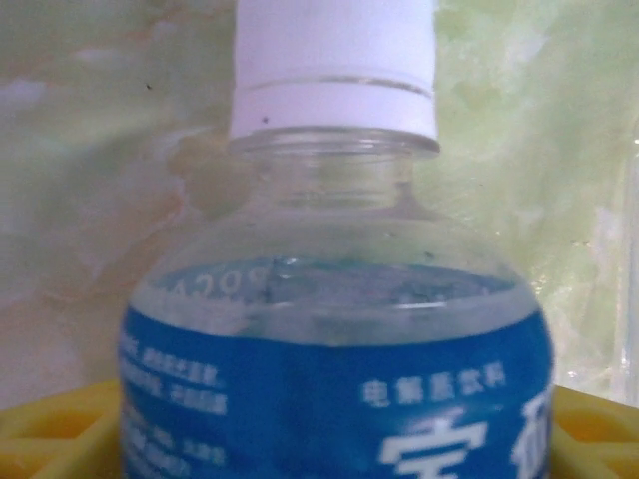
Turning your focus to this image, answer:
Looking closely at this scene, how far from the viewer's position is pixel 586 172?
10.7cm

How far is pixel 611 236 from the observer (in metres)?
0.11

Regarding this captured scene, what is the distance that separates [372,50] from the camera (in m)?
0.07

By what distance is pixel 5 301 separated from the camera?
0.08 m

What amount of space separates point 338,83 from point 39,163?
6.3cm

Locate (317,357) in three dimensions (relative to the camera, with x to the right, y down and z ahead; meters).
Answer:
(0.000, 0.015, 0.050)

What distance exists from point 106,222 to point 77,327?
0.02 m

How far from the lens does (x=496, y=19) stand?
9.6 centimetres

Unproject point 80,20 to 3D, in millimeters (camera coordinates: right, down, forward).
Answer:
(-48, -44, 78)

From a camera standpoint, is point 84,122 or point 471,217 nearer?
point 84,122

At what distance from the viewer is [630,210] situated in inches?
4.40

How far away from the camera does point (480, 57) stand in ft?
0.32

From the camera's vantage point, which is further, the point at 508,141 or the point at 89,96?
the point at 508,141

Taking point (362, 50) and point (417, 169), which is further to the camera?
point (417, 169)

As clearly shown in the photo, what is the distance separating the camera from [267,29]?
0.243 feet

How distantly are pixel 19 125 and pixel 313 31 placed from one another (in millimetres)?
62

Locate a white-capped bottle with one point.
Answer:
(329,300)
